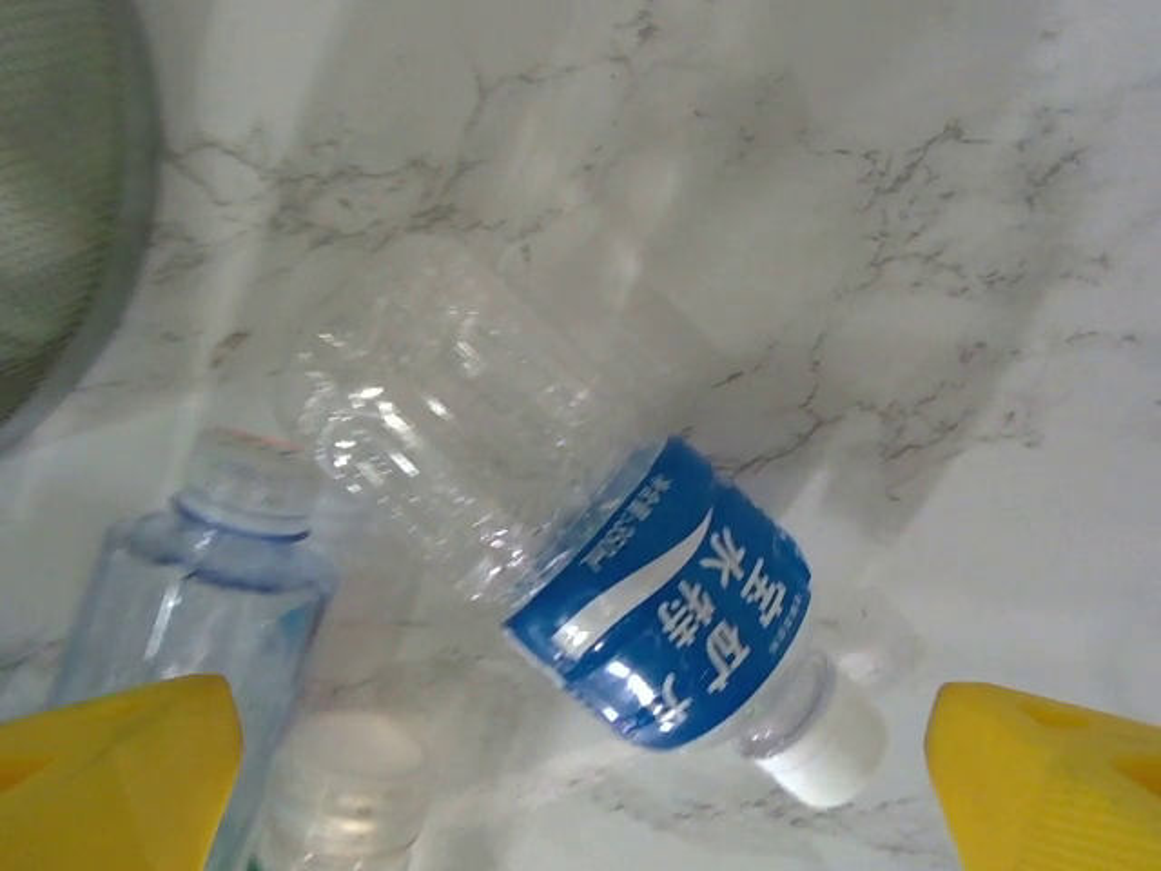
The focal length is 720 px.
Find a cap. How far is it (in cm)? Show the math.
Location: (828, 766)
Opposite edges: (793, 794), (872, 704)
Size in pixels = √((872 - 793)² + (794 - 704)²) = 120 px
Real size ≈ 2.8 cm
Depth = focal length × real size / size in pixels = 720 × 2.8 / 120 = 16.8 cm
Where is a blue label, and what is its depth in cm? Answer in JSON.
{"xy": [675, 612], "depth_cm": 14.3}
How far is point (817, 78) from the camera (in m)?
0.198
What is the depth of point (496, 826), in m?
0.213
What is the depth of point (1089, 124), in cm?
19.7
